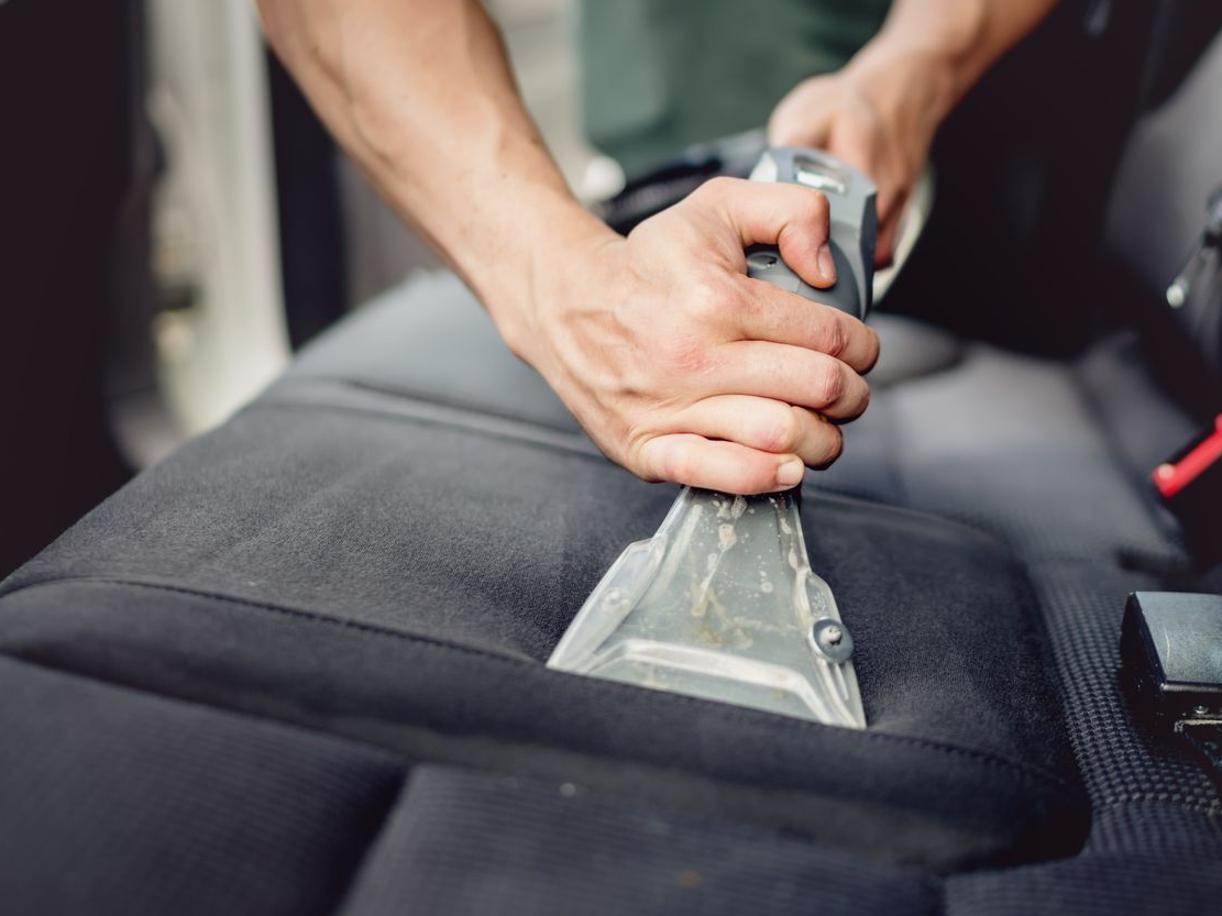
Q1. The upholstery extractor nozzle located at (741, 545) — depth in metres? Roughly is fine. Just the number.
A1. 0.55

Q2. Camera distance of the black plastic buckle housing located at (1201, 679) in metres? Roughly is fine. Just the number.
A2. 0.52

